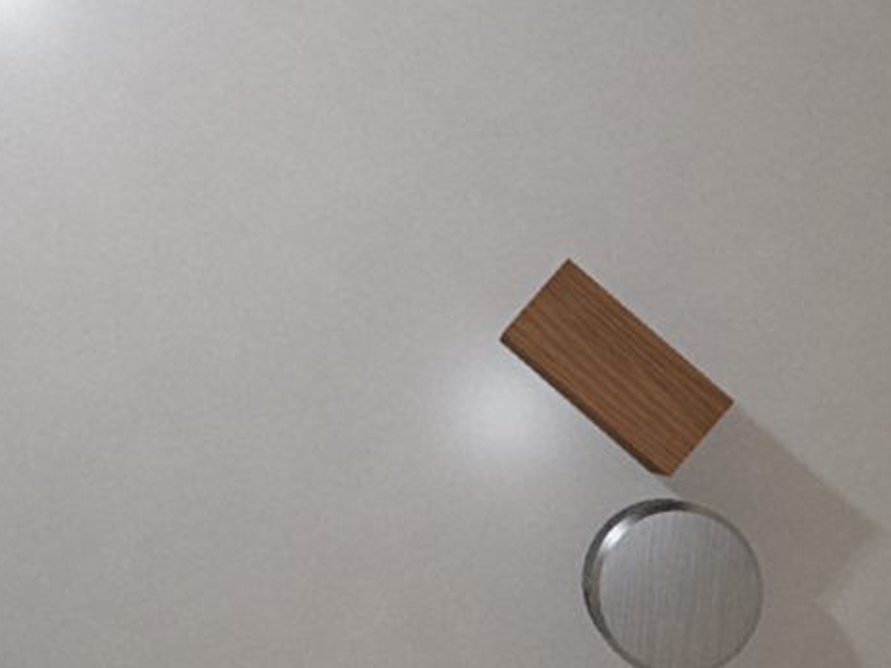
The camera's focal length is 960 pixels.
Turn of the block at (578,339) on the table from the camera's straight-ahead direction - 45°
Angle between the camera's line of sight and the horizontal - 84°
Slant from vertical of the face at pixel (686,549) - 90°
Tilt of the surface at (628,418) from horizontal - 0°
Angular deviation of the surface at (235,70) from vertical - 90°
